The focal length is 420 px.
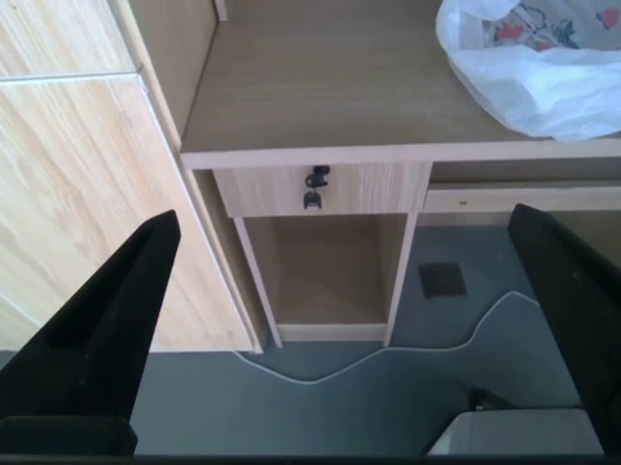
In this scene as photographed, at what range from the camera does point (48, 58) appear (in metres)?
0.425

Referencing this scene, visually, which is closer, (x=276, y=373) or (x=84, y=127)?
(x=84, y=127)

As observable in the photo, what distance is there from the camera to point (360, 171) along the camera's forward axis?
55.8 centimetres

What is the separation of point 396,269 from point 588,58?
44.9 cm

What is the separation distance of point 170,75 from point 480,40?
1.424 ft

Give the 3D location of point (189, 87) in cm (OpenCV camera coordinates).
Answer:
(-16.5, -19.7, 57.2)

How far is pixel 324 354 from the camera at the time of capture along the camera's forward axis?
3.510 feet

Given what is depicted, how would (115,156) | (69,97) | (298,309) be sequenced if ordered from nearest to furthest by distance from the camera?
(69,97)
(115,156)
(298,309)

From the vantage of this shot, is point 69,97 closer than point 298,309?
Yes

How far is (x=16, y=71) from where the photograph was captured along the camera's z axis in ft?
1.431

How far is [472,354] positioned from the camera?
3.479 ft

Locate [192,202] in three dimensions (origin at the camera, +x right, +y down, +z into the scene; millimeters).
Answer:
(-167, -42, 590)

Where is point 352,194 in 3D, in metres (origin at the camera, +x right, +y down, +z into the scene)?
(0.057, -0.053, 0.596)

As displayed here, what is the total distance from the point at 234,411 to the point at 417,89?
0.812 m

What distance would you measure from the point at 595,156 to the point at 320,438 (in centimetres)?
77.1

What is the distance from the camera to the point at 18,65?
1.411ft

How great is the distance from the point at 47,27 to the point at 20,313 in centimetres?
68.2

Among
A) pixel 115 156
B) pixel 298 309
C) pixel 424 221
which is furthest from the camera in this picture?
pixel 424 221

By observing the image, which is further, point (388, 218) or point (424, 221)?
point (424, 221)

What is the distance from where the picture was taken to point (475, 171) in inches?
23.74

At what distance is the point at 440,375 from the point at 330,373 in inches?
10.51

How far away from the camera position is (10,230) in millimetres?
641

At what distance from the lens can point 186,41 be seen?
56.4 centimetres
